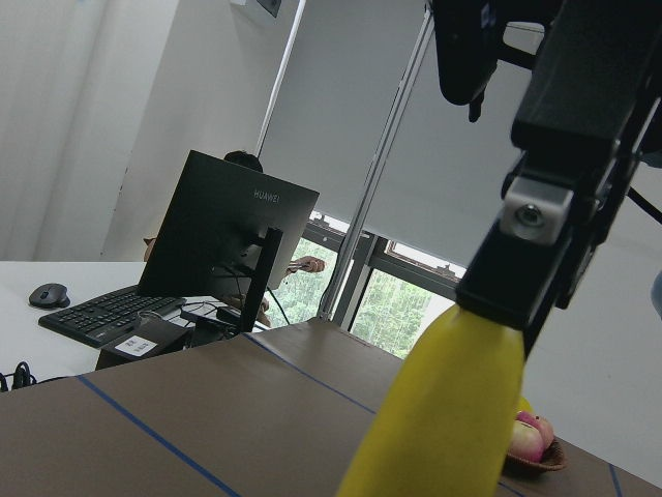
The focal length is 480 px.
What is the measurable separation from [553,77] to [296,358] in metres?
0.947

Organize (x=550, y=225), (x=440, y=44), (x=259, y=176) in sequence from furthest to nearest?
(x=259, y=176) → (x=440, y=44) → (x=550, y=225)

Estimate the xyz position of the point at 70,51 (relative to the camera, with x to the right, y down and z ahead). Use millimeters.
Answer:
(-1128, -863, 2073)

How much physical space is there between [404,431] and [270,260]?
41.19 inches

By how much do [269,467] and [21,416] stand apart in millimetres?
306

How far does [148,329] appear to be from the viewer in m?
1.001

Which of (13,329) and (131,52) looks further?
(131,52)

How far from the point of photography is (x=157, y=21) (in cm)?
201.6

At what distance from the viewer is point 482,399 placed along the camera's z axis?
146mm

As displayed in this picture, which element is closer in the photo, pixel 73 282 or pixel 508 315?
pixel 508 315

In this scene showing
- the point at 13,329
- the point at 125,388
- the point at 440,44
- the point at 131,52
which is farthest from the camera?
the point at 131,52

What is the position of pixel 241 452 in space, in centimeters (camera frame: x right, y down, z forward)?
(-12.1, 27.2, 64.6)

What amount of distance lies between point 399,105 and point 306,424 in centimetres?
88.6

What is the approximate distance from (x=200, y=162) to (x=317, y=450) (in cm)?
58.5

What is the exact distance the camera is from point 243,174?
1.078m

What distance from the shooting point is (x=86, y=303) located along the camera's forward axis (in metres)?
1.133

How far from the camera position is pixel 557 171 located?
0.461 ft

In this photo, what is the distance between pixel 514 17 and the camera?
0.253 m

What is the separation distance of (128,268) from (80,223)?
2.672ft

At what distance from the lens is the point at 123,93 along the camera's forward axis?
2080 millimetres

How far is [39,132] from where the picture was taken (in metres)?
2.110

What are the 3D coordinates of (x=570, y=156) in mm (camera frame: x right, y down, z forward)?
(68, -27, 137)

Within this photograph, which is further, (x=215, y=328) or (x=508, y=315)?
(x=215, y=328)
